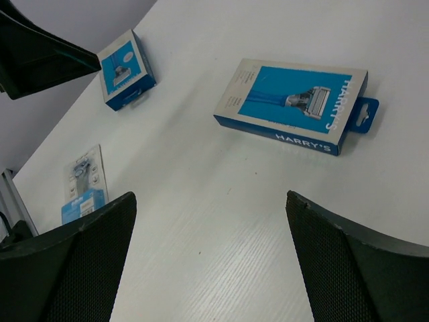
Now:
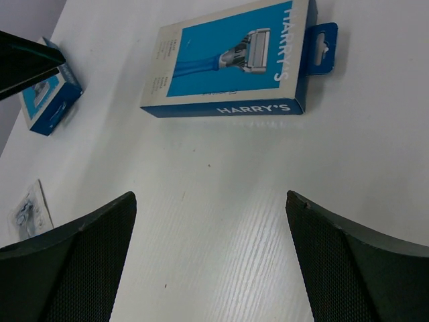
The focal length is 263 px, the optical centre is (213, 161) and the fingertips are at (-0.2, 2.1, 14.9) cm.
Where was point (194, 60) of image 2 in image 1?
[266, 92]
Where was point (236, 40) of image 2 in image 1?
[303, 89]
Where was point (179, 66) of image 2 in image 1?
[252, 93]
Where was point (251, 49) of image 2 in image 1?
[313, 100]
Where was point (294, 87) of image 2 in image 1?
[339, 137]
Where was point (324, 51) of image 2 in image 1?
[365, 117]
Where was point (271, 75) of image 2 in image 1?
[324, 123]
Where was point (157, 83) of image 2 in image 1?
[231, 101]
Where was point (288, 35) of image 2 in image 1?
[343, 99]
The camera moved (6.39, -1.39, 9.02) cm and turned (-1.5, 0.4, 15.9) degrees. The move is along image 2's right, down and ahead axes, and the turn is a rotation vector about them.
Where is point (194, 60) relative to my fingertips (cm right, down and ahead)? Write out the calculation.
Match in image 1: (266, 92)
Lens distortion: small
Without the rotation = (266, 92) rotated by (1.5, -0.4, -15.9) degrees = (243, 73)
Parallax in x = 243 - 194 = 49 px
Pixels from centre = 243 - 213 = 30 px
Depth = (focal length * move right - pixels from centre * move ahead) / parallax = (263 * 6.39 - 30 * 9.02) / 49 = (1680.57 - 270.6) / 49 = 1409.97 / 49 = 28.8 cm
Right of the camera = (x - centre x) * depth / focal length = (194 - 213) * 28.8 / 263 = -2.1 cm
Down from the camera = (y - centre y) * depth / focal length = (60 - 161) * 28.8 / 263 = -11.1 cm
From the fingertips = (right, down, depth) - fingertips = (-2.1, -11.1, 28.8) - (-0.2, 2.1, 14.9) = (-1.9, -13.2, 13.9) cm
Would closing now pinch that exact spot? no
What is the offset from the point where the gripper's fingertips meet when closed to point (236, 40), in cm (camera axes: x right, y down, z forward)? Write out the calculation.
Match in image 1: (303, 89)
Lens distortion: small
Without the rotation = (303, 89) rotated by (1.5, -0.4, -15.9) degrees = (278, 60)
Parallax in x = 278 - 236 = 42 px
Pixels from centre = 278 - 213 = 65 px
Depth = (focal length * move right - pixels from centre * move ahead) / parallax = (263 * 6.39 - 65 * 9.02) / 42 = (1680.57 - 586.3) / 42 = 1094.27 / 42 = 26.1 cm
Right of the camera = (x - centre x) * depth / focal length = (236 - 213) * 26.1 / 263 = 2.3 cm
Down from the camera = (y - centre y) * depth / focal length = (40 - 161) * 26.1 / 263 = -12.0 cm
From the fingertips = (right, down, depth) - fingertips = (2.3, -12.0, 26.1) - (-0.2, 2.1, 14.9) = (2.5, -14.1, 11.2) cm
Would closing now pinch that exact spot? no
